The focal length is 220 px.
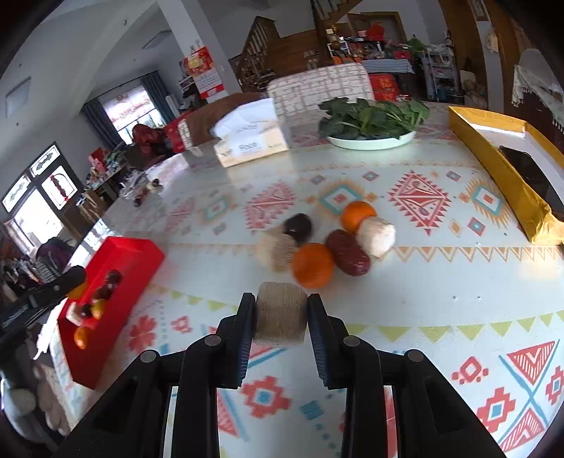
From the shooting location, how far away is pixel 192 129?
0.893 m

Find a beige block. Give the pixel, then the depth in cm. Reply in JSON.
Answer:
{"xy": [281, 314], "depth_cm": 10.7}

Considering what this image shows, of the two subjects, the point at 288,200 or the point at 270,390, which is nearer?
the point at 270,390

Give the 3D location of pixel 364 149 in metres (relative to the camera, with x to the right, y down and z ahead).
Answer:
(0.132, -0.143, 0.291)

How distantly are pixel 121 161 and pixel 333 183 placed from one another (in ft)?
12.881

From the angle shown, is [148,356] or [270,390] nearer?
[148,356]

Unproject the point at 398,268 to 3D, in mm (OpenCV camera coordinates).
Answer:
(96, 20, 155)

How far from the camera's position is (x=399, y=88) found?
2073 mm

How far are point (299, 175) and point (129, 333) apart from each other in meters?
0.316

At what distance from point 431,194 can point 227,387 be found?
249mm

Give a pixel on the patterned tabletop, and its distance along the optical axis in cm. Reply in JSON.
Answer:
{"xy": [441, 299], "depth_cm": 12.2}

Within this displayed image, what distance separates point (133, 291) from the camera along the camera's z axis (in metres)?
0.233

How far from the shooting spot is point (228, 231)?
0.266 meters

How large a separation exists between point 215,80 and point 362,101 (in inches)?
99.79

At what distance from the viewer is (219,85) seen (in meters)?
2.009

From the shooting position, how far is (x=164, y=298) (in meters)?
0.224

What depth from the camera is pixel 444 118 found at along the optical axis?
1.001 feet

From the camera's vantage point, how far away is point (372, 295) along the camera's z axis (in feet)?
0.487
